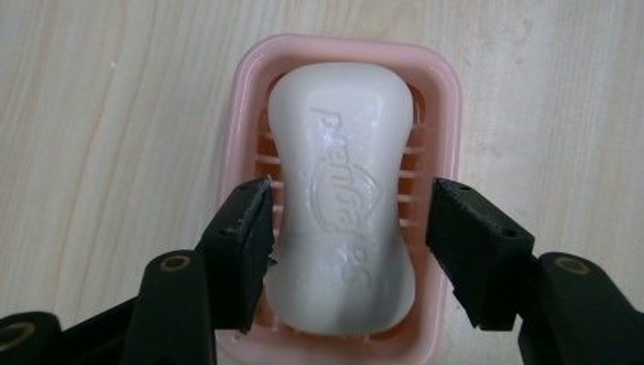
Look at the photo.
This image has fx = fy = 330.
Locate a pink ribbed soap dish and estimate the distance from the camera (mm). <245, 99>, 124mm
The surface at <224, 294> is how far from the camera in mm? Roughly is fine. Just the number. 71
